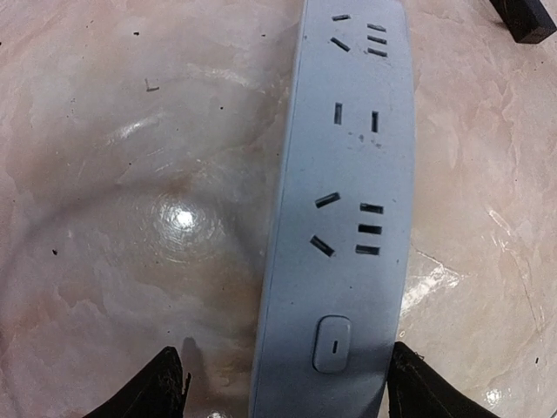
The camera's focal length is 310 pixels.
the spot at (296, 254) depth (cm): 8.7
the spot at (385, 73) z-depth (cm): 9.7
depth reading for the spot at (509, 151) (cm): 13.2
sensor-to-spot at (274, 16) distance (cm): 12.6
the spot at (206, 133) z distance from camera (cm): 11.6
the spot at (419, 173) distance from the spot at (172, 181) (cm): 10.2
